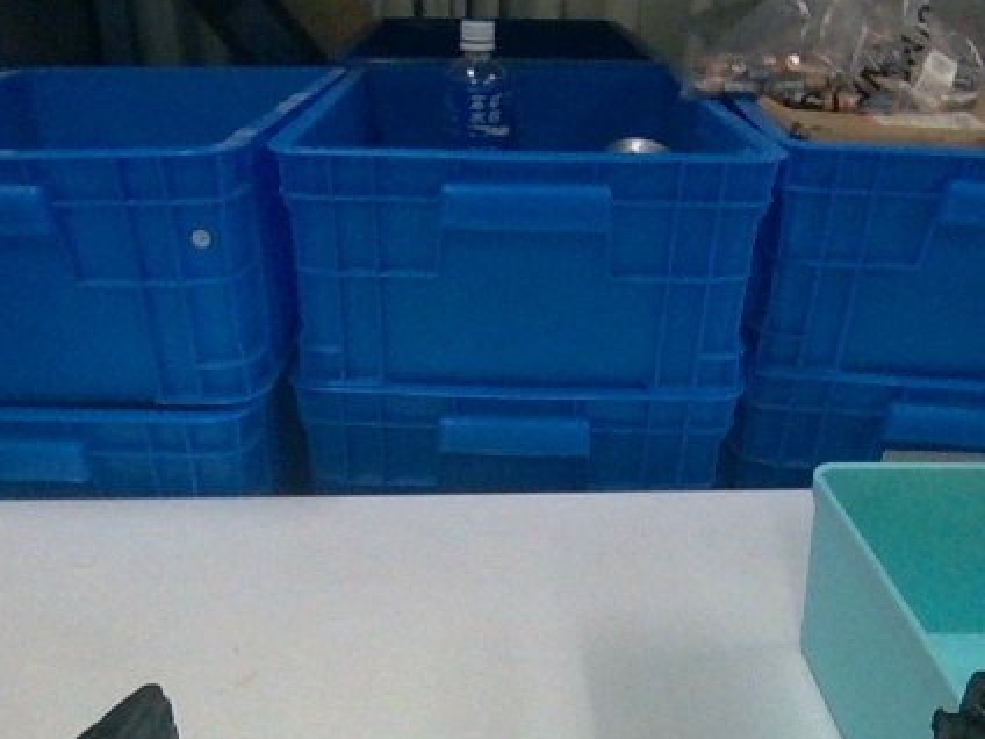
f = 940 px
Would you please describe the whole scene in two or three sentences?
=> A pale table fills the foreground, with a light teal open container at its right edge and dark gripper tips at the bottom corners. Behind it are stacks of blue plastic crates, and a clear bottle stands in the middle one. At the upper right, clear plastic packaging with small items rests on top of a crate.
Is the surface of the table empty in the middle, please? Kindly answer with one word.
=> Yes
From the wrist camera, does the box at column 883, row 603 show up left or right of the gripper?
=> Aligning the TCP with the box at column 883, row 603 requires a shift to the right.
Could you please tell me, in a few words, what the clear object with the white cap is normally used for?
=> Holding water or other drinks.
